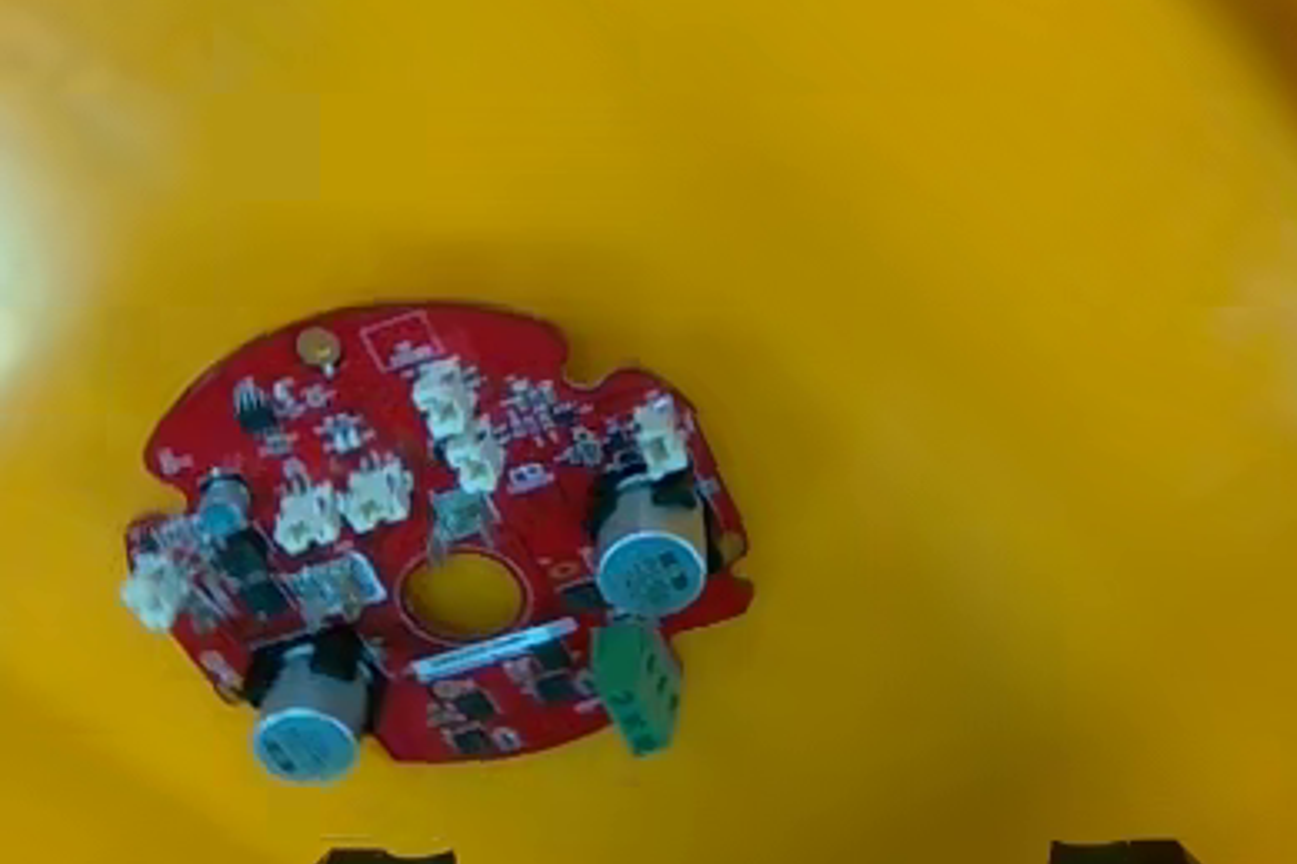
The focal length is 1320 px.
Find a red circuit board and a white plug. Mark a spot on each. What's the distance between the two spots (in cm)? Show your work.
Red circuit board: at (325, 398), depth ≈ 18.8 cm
White plug: at (301, 518), depth ≈ 19.0 cm
Gap across the image ≈ 1.8 cm
Depth gap = 19.0 - 18.8 = 0.2 cm
Straight-line distance = √(gap across the image² + depth gap²) = √(1.8² + 0.2²) = 1.8 cm
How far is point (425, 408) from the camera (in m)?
0.18
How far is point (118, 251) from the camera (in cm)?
19.5
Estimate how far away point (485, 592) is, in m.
0.21
